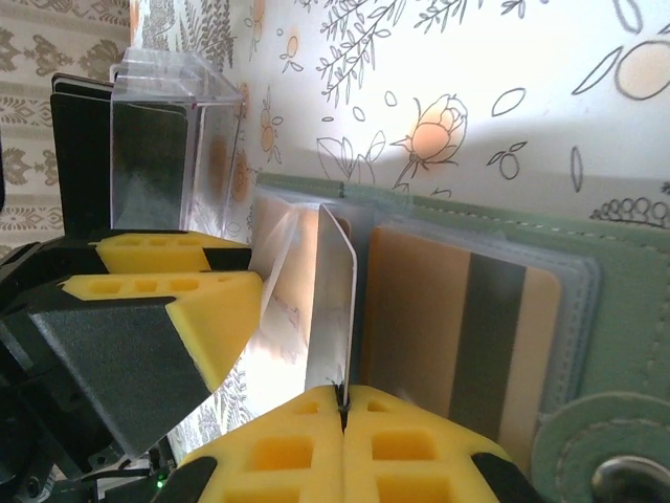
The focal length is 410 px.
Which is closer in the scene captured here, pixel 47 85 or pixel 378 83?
pixel 378 83

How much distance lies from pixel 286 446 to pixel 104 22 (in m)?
0.655

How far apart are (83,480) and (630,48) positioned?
51.7cm

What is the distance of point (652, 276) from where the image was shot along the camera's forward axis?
69 millimetres

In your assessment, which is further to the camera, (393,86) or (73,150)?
(73,150)

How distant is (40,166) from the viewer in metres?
0.547

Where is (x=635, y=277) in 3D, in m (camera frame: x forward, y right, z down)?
(0.071, 0.052, 0.005)

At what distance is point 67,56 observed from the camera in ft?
1.739

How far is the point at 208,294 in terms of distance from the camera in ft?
0.423

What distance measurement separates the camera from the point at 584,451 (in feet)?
0.249

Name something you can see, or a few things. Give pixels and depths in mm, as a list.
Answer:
- credit card (335, 294): 107 mm
- striped card (462, 325): 96 mm

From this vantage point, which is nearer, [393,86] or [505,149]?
[505,149]

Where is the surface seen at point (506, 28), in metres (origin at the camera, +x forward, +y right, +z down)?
(0.088, 0.037, -0.048)

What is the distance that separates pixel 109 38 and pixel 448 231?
2.055 feet

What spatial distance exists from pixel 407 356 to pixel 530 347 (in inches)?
1.50

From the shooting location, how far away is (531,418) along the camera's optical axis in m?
0.081

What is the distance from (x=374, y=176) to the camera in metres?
0.129

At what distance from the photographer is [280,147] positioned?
0.596 feet
